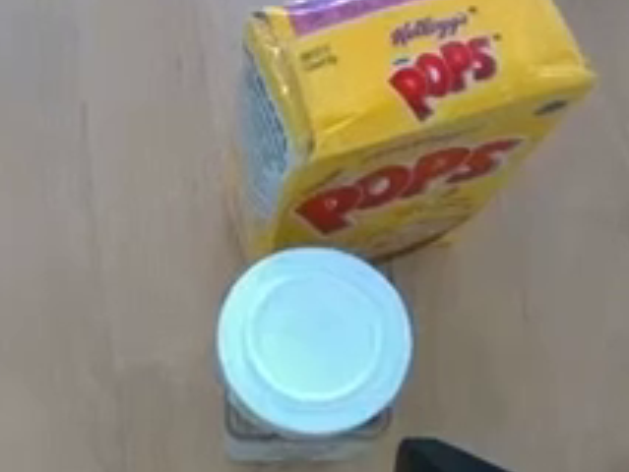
Question: Between the point at x=615, y=151 and the point at x=270, y=119, which is nearer the lens?
Answer: the point at x=270, y=119

Question: is the point at x=414, y=323 more distant from the lens than the point at x=293, y=287
Reply YES or NO.
Answer: YES

Question: How far back from the lens is the point at x=400, y=57? [m]
Answer: 0.231 metres

Question: what's the real distance the point at x=547, y=104 to the point at x=270, y=119
[m]
Answer: 0.064 metres

